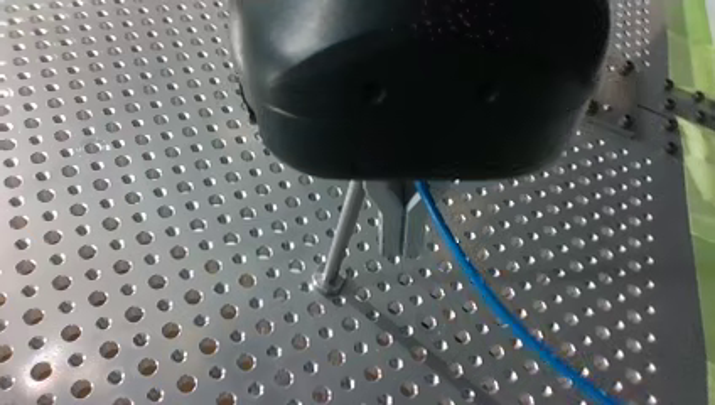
### What's the range from the camera to the thin upright post located at (343,235)? Report lengths in centimetres.
24.7

### Quick one: depth of the spot at (161,199)? Report lengths in centimetres.
29.5

### Please tell me whether the spot at (488,356) or the spot at (354,213) is farther from the camera.
spot at (488,356)

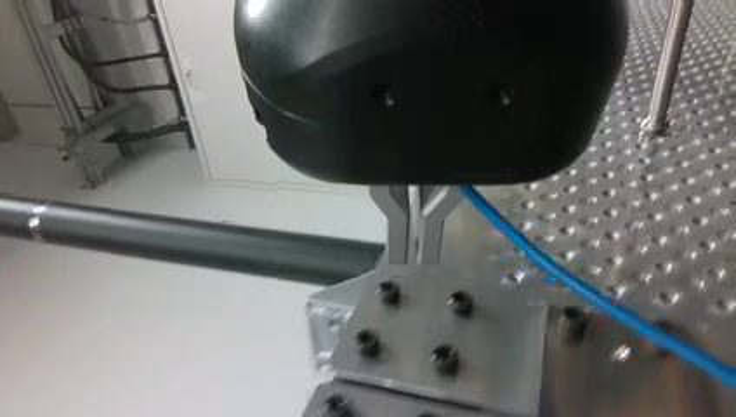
### What's the range from the camera to the spot at (134,58)? Report lengths in centimetres.
180.0

### Quick one: depth of the spot at (28,66)? Report lengths in centimetres.
201.1

### Please tell me whether the upright post located at (665,59) or the screwed metal bracket located at (452,334) is farther from the camera.
upright post

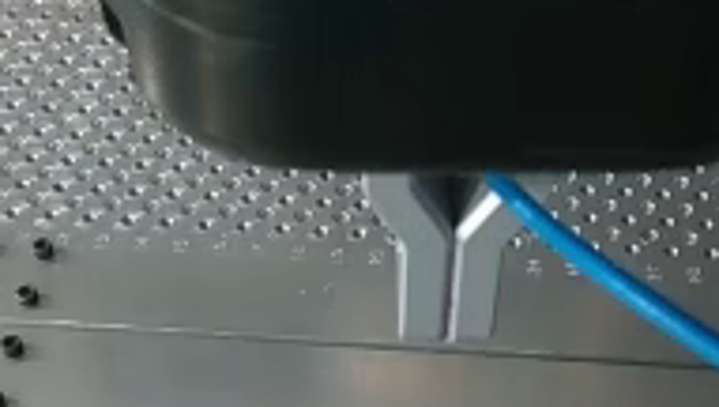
### What's the range from the camera to the spot at (585,348)? Report lengths in centimetres.
54.1

### Quick one: depth of the strip located at (175,378)? Report lengths in centimetres.
52.5

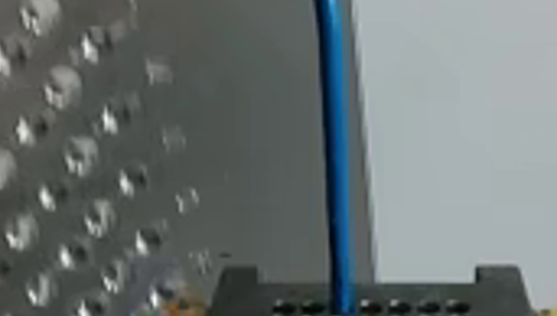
### What's the range from the camera to the spot at (43,200)? Report lengths in centimetres.
25.8

### Quick one: depth of the spot at (255,311)? Report lengths in centimetres.
12.6

